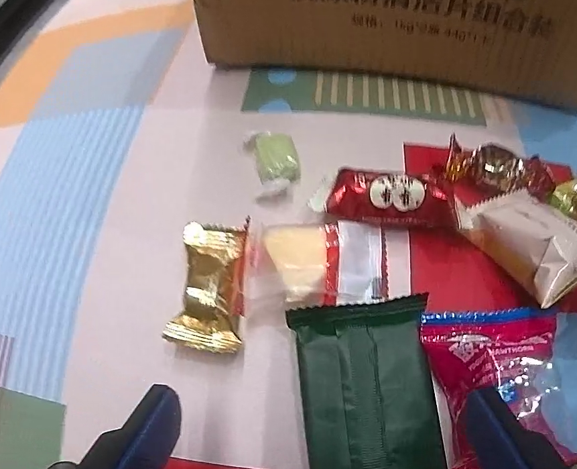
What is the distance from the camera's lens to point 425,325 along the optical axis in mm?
138

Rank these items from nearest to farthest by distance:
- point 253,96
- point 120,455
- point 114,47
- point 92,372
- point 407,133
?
1. point 120,455
2. point 92,372
3. point 407,133
4. point 253,96
5. point 114,47

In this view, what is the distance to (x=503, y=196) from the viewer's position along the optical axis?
0.16 meters

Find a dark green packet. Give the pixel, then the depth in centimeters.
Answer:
(371,424), 12.6 centimeters

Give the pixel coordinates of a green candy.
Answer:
[277,159]

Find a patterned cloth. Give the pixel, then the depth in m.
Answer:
(59, 199), 0.200 m

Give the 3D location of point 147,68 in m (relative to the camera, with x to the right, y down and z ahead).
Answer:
(-0.094, -0.111, 0.247)

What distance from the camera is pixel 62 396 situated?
0.487 ft

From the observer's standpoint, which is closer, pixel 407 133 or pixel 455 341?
pixel 455 341

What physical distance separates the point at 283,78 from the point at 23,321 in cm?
18.8

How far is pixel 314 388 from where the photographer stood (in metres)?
0.14

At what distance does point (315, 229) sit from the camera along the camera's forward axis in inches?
6.41

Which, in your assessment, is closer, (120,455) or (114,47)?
(120,455)

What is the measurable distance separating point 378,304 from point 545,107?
0.17 meters

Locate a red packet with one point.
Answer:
[388,199]

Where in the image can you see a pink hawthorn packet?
(495, 380)

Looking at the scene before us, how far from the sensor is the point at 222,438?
13.7cm

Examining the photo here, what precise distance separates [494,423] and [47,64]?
36.5cm

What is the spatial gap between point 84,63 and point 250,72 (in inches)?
5.46

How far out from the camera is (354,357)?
5.42 inches

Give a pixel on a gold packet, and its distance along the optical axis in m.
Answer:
[207,286], 0.156 m

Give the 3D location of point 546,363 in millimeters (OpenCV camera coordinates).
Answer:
(87, 42, 114)

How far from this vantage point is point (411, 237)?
0.17m
